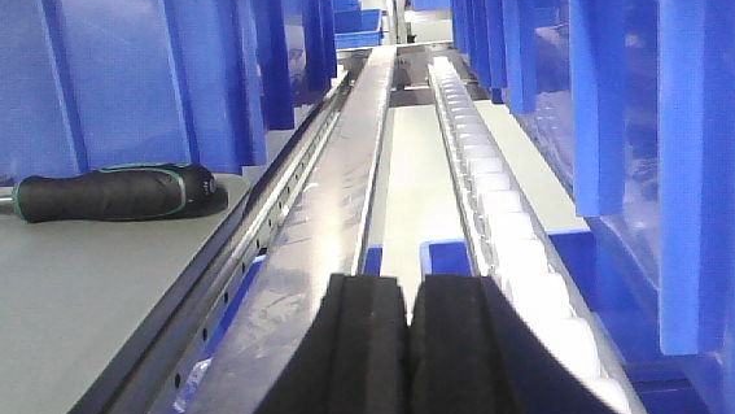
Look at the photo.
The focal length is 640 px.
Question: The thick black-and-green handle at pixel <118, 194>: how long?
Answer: roughly 11.2cm

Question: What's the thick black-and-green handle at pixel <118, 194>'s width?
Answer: roughly 3.1cm

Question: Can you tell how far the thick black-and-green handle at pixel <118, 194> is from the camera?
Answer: roughly 34.1cm

